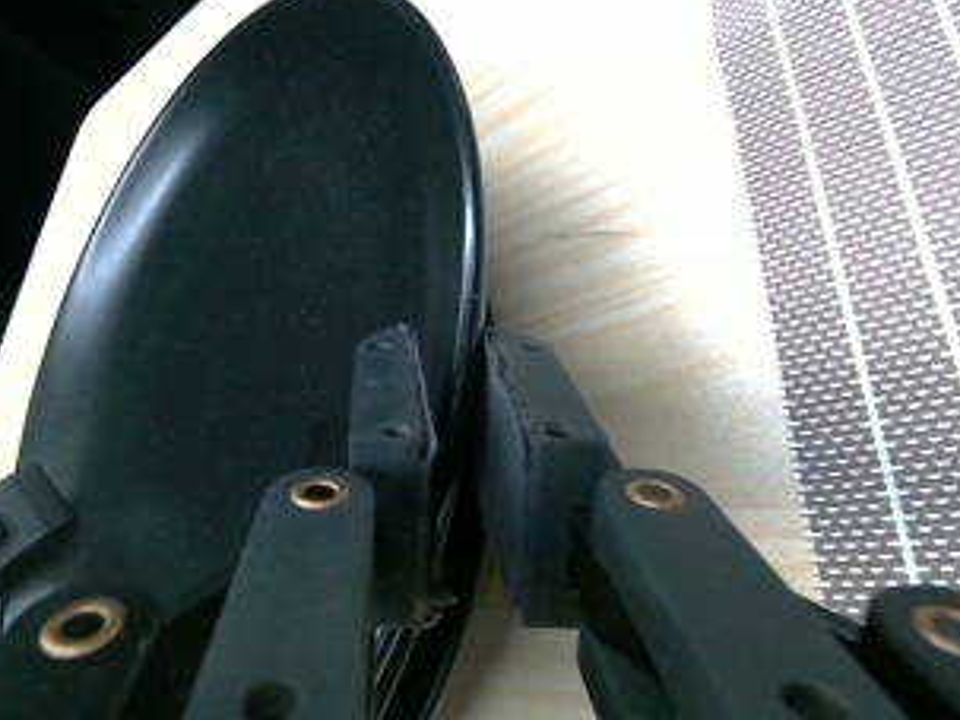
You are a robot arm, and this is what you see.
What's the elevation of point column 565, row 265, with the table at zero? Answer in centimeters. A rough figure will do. 0
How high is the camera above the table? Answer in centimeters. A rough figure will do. 13
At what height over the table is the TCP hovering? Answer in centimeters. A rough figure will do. 5
